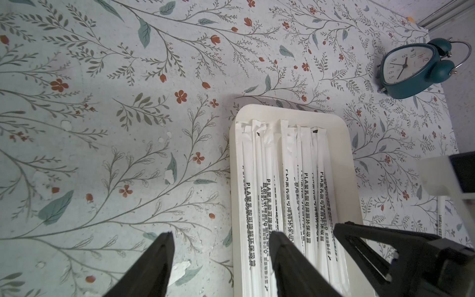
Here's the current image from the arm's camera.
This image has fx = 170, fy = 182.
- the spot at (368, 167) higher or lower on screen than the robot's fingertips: higher
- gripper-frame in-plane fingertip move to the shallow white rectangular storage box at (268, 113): right: 5.2 centimeters, up: 2.6 centimeters
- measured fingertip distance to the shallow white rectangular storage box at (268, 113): 16.0 centimeters
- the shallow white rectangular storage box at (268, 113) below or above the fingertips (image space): above
